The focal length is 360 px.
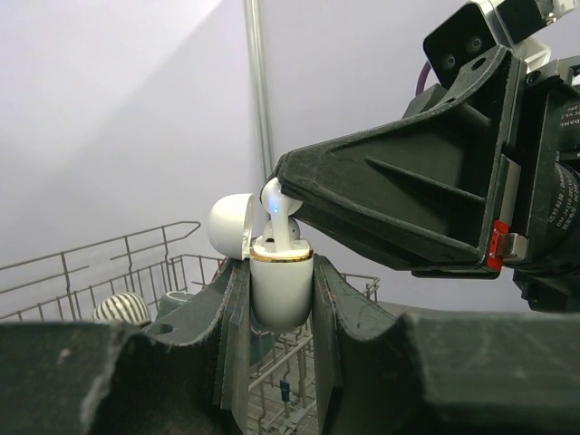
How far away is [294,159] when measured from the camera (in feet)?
0.406

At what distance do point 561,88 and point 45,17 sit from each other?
0.777 m

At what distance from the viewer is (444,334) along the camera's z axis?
0.034 m

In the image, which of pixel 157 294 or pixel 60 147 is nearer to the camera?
pixel 60 147

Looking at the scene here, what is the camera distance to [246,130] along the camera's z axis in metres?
0.998

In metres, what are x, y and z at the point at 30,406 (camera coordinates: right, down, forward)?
(-0.022, 0.016, 0.029)

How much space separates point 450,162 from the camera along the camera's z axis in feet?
0.484

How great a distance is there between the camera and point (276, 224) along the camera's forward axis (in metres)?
0.123

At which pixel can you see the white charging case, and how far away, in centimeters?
(282,295), 11.7 centimeters

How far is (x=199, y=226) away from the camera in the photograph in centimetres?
87.8

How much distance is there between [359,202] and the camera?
0.425 feet

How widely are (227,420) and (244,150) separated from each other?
95.3 cm

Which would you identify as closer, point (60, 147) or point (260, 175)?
point (60, 147)

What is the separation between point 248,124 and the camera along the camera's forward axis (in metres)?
1.005

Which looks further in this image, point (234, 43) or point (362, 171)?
point (234, 43)

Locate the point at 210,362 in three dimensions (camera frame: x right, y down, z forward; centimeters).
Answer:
(-1.5, 2.7, 6.8)

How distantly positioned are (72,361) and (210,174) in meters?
0.898

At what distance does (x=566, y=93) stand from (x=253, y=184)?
0.900 meters
